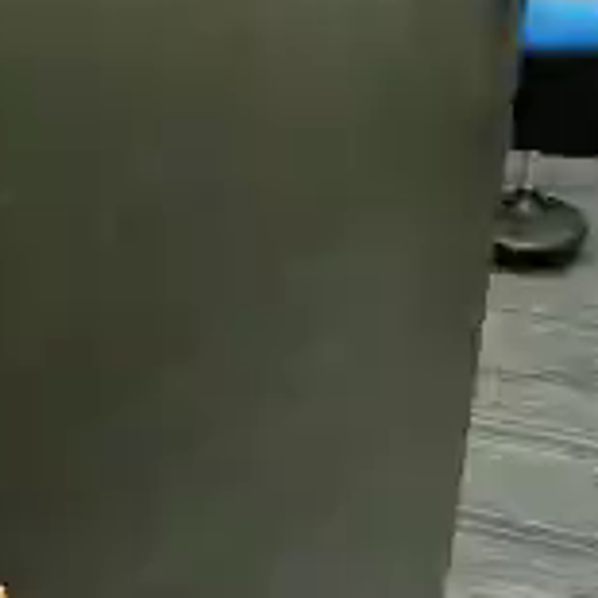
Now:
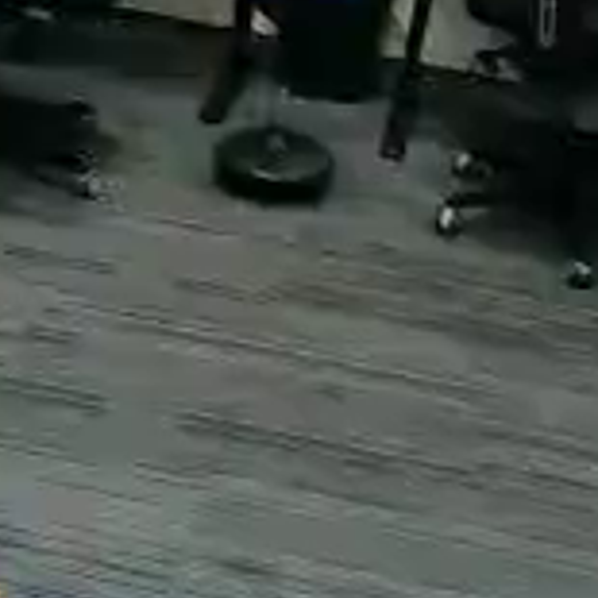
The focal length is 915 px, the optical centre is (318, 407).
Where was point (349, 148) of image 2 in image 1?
[596, 209]
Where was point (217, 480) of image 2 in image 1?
[497, 588]
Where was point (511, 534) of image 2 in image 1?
out of view
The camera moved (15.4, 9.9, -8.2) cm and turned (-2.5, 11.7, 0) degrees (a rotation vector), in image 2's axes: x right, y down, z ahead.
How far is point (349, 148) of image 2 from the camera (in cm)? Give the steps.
In image 1: (596, 209)
Lens distortion: small
Without the rotation = (596, 209) rotated by (2.5, -11.7, 0) degrees = (403, 175)
Disparity in x = 403 - 349 = 54 px
Pixels from centre = 403 - 318 = 85 px
Depth = (focal length × move right - pixels from centre × move ahead) / disparity = (915 × 15.4 - 85 × (-8.2)) / 54 = (14091 - (-697)) / 54 = 14788 / 54 = 273.9 cm
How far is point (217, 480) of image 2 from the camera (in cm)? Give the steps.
In image 1: (497, 588)
Lens distortion: small
Without the rotation = (497, 588) rotated by (2.5, -11.7, 0) degrees = (307, 544)
Disparity in x = 307 - 217 = 90 px
Pixels from centre = 307 - 318 = -11 px
Depth = (focal length × move right - pixels from centre × move ahead) / disparity = (915 × 15.4 - (-11) × (-8.2)) / 90 = (14091 - 90.2) / 90 = 14000.8 / 90 = 155.6 cm
